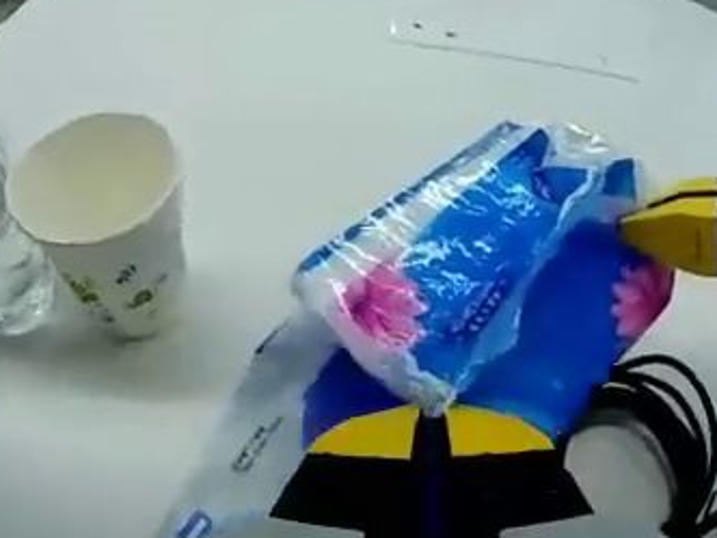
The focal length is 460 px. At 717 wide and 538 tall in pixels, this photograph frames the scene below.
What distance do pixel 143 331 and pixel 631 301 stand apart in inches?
8.23

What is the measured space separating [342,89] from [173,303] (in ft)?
0.683

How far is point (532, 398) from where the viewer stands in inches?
5.59

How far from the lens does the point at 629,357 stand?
215mm

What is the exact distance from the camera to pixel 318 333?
192mm

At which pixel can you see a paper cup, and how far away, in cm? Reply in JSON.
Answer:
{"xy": [100, 210], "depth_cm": 18.0}

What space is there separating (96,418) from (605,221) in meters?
0.233

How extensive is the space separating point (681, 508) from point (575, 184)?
164mm

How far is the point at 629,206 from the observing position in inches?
6.49

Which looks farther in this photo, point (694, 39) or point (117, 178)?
point (694, 39)

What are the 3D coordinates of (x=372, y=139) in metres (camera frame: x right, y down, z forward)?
(0.008, -0.085, 0.291)

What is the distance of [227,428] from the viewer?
165 mm

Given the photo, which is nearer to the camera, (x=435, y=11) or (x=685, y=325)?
(x=685, y=325)

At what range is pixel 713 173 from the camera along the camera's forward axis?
1.093 feet

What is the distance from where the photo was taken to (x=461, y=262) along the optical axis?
0.142 m

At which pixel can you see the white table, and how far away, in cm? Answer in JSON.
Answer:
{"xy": [268, 16], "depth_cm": 38.1}

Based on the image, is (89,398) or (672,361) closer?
(89,398)

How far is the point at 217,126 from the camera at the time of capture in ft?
0.925

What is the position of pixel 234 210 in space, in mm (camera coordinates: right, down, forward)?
(-69, -30, 244)

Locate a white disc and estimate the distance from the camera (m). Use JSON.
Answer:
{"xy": [614, 478], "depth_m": 0.174}
